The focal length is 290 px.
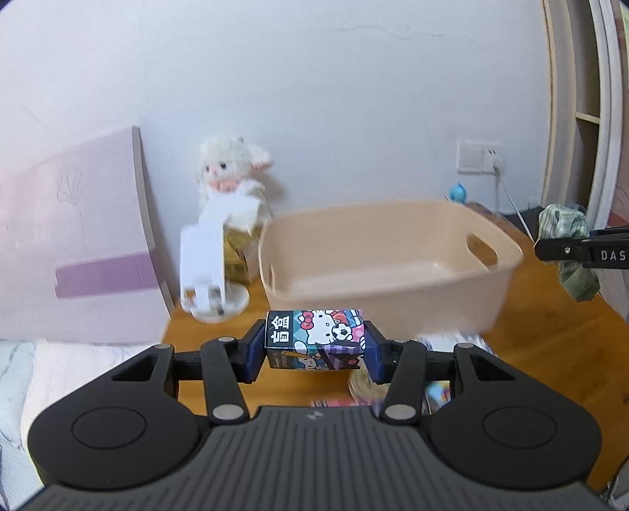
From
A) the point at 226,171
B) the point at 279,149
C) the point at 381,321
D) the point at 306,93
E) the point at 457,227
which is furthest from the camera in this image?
the point at 279,149

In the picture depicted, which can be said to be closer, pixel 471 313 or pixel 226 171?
pixel 471 313

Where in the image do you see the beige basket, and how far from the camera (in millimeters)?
[393,275], 459 millimeters

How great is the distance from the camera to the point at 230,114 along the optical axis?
1.889 ft

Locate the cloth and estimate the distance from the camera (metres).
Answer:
(561, 223), 0.180 metres

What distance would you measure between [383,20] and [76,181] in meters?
0.82

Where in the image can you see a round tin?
[370, 387]

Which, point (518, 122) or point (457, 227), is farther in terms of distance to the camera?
point (518, 122)

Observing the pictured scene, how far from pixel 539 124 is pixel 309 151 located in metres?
0.74

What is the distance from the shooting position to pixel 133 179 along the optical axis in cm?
54.4

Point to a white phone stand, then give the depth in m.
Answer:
[208, 267], 0.378 m

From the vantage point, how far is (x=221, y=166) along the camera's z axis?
1.732 ft

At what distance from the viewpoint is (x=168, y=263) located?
2.353 feet

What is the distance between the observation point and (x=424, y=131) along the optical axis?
0.65 m

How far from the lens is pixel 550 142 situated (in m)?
0.68

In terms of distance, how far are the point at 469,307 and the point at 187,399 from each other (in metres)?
0.32

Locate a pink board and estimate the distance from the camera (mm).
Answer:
[79,244], 562 mm

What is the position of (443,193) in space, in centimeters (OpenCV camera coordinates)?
(34.4, -17.4, 73.5)

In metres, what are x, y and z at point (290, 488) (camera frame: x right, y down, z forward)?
(-0.005, 0.039, 0.039)

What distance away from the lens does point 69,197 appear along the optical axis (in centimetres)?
52.6

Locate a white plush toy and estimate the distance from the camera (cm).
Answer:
[232, 177], 54.1 cm

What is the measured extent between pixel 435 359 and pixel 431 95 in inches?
27.95

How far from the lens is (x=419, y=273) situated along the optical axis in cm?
45.9
